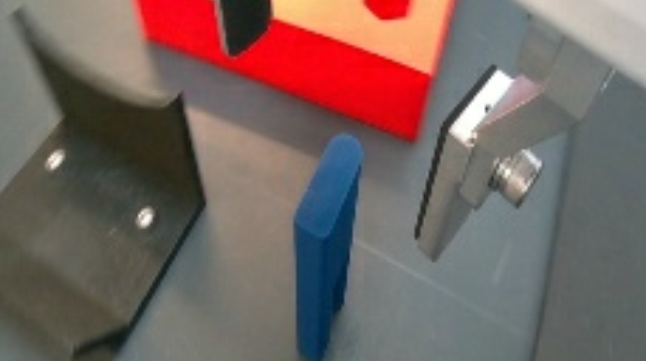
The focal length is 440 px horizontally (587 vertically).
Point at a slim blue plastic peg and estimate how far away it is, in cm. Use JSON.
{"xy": [325, 252], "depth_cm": 17.0}
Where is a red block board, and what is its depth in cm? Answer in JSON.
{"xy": [308, 60], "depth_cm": 30.7}
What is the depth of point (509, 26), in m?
0.37
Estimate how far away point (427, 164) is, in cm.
30.7
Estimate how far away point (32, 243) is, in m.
0.27
